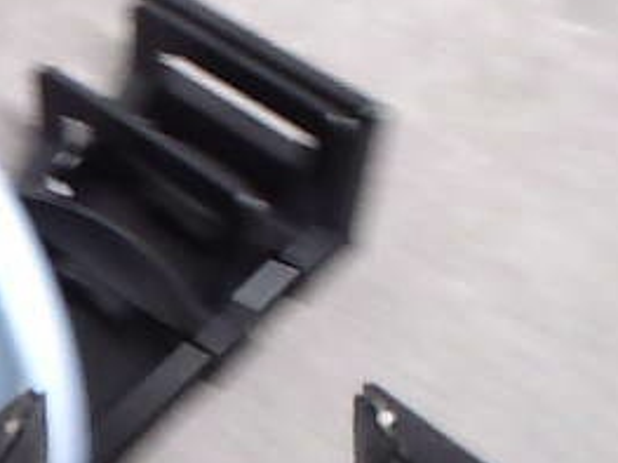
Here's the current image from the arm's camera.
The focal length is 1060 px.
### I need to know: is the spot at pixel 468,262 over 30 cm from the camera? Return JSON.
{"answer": true}

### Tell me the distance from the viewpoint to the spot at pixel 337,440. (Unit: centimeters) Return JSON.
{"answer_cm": 38.5}

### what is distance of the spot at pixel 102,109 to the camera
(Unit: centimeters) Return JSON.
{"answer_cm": 37.5}

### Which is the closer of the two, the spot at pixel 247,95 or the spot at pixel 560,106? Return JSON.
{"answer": "spot at pixel 247,95"}

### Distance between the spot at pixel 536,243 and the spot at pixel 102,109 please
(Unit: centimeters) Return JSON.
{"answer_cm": 18.9}

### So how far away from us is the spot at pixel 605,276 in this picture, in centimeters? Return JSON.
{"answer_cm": 44.1}

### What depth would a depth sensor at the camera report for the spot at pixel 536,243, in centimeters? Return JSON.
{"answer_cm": 44.9}

